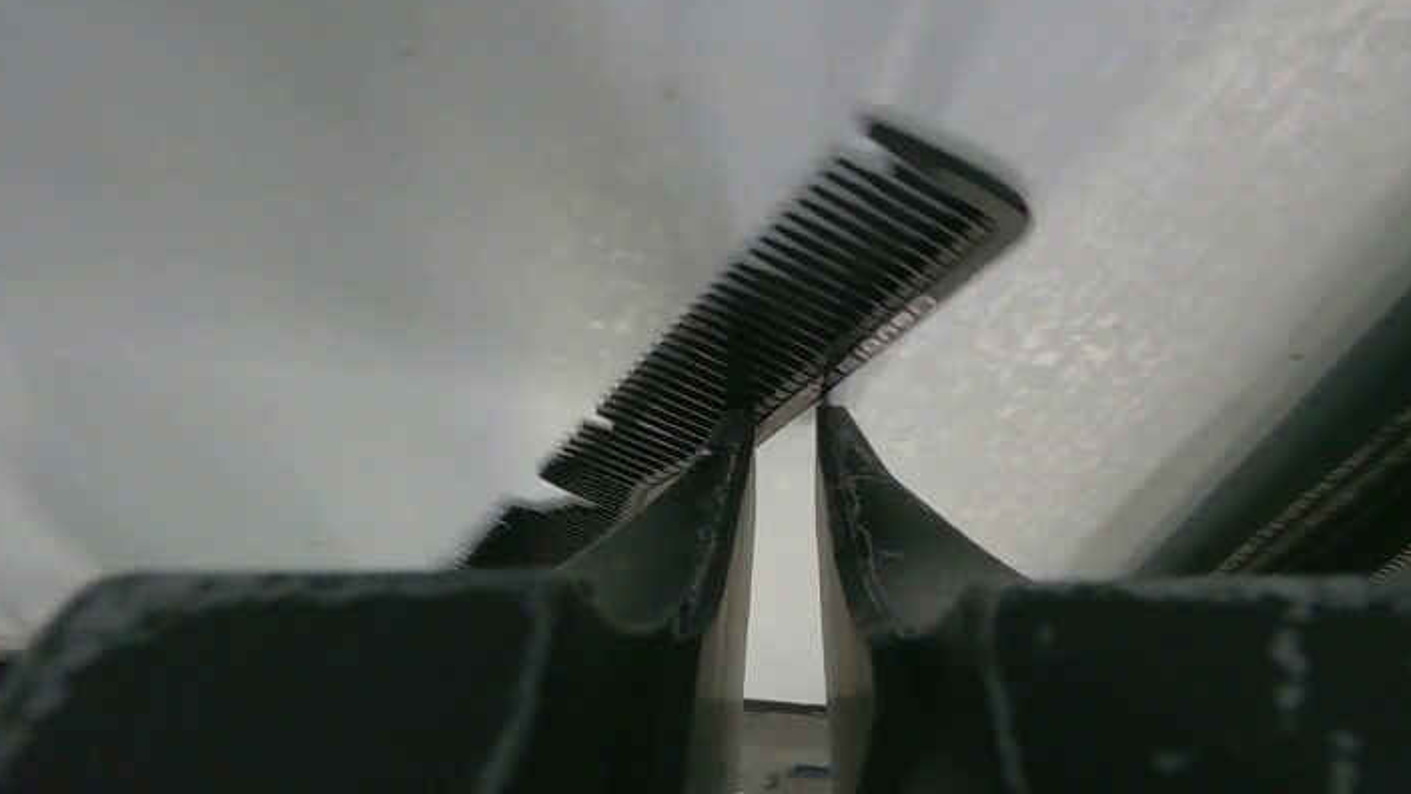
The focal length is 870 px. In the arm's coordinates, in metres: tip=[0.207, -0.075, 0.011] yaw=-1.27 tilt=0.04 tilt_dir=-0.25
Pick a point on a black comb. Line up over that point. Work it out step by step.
Black comb: pixel (900, 221)
Going straight down, the gripper lands at: (788, 410)
Gap right in the image ~ 0.016 m
Gap up in the image ~ 0.044 m
Image right, in the arm's axes = (cos(yaw), sin(yaw)) = (cos(-1.27), sin(-1.27)) = (0.296, -0.955)
Image up, in the arm's axes = (-sin(yaw), cos(yaw)) = (0.955, 0.296)
Move = gap right * image right + gap up * image up = 0.016 * (0.296, -0.955) + 0.044 * (0.955, 0.296) = (0.047, -0.002) m
New position = tip + move = (0.207, -0.075) + (0.047, -0.002) = (0.254, -0.077) m
Length of the move = sqrt(0.047**2 + (-0.002)**2) = 0.047 m
Lined up already (within 0.02 m)? 0.047 >= 0.02, so no
